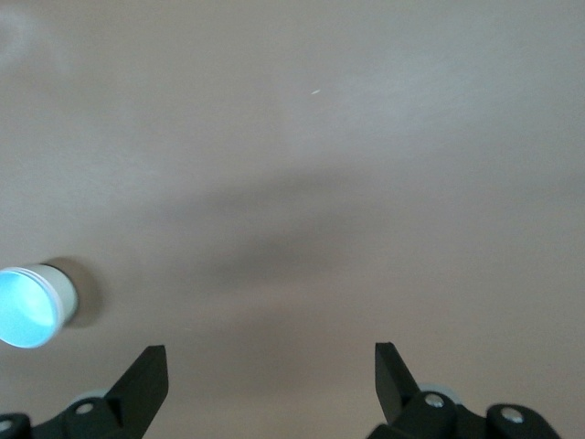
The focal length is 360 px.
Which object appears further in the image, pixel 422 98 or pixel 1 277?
pixel 1 277

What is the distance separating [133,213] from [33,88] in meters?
0.22

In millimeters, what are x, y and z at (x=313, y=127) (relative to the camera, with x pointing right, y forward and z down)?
(24, 451, -119)

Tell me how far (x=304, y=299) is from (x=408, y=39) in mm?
359

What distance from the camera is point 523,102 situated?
408 mm

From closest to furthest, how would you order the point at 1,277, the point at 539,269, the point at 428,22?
the point at 428,22 → the point at 539,269 → the point at 1,277

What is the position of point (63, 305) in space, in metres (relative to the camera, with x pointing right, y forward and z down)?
(-0.342, 0.518, 0.124)

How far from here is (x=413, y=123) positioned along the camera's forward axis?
43.1cm

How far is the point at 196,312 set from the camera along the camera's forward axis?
541 mm

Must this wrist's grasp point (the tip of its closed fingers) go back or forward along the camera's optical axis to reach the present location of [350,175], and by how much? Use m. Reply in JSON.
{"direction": "forward", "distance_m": 0.293}

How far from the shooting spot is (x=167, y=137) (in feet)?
1.59

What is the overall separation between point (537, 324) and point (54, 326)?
0.66 m

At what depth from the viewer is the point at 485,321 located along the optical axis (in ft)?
1.55

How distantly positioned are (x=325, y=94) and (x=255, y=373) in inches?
16.57

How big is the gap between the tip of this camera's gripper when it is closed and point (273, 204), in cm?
33.0

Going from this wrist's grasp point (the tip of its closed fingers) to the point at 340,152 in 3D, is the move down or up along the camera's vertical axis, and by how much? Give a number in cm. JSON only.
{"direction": "up", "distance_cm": 14.7}

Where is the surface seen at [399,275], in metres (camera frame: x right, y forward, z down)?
(0.142, 0.477, 0.074)

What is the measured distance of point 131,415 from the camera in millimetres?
117

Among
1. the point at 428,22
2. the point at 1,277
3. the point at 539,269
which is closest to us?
the point at 428,22

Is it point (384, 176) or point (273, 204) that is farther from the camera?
point (273, 204)

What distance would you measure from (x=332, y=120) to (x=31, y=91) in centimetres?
43.0

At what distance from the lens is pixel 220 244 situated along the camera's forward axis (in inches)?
20.03

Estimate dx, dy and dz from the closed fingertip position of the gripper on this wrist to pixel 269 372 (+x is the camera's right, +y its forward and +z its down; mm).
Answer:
(-29, 379, 174)

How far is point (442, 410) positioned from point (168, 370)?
56.6 centimetres

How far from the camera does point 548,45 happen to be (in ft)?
1.28

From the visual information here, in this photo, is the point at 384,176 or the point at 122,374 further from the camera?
the point at 122,374

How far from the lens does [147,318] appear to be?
1.827ft
